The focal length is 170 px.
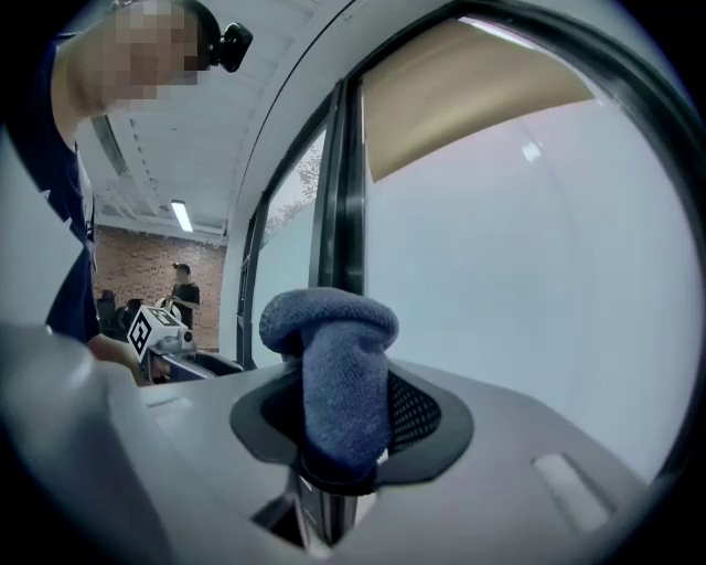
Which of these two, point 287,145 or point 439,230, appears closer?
point 439,230

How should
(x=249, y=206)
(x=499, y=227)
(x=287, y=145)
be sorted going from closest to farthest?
(x=499, y=227) → (x=287, y=145) → (x=249, y=206)

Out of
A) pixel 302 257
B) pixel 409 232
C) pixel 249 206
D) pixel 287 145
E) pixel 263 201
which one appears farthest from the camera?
pixel 249 206

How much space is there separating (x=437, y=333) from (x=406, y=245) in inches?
7.16

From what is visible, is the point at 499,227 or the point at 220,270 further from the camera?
the point at 220,270

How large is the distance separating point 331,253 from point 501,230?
38.7cm

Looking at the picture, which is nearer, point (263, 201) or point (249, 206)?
point (263, 201)

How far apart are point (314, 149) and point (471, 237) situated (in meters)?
1.079

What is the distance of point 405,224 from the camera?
33.9cm

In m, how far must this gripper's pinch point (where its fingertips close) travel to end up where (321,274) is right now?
0.381

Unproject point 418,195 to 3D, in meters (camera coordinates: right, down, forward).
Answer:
(0.139, -0.172, 0.318)

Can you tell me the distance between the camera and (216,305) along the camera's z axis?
9.658ft

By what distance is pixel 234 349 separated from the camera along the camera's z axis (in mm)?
2077

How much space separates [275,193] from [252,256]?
750mm

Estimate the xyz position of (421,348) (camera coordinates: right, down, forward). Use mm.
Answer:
(126, 129, 277)

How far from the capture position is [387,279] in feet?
1.176

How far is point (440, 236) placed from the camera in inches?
10.90

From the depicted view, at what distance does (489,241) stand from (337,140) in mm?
661

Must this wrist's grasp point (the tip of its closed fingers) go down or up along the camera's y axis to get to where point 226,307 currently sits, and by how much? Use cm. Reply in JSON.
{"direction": "down", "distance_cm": 40.4}

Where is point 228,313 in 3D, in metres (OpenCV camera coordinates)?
(-1.873, 0.556, 2.149)

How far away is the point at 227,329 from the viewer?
2.094 meters

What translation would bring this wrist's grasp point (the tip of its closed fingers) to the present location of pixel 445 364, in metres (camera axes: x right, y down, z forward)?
(0.161, 0.093, 0.132)

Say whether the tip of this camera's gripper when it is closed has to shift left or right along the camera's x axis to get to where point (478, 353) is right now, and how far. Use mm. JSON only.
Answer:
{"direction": "right", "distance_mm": 196}

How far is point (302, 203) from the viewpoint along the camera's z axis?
859 millimetres

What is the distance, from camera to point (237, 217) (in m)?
2.389

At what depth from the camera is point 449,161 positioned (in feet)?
0.868

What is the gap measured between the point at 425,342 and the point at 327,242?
0.368m
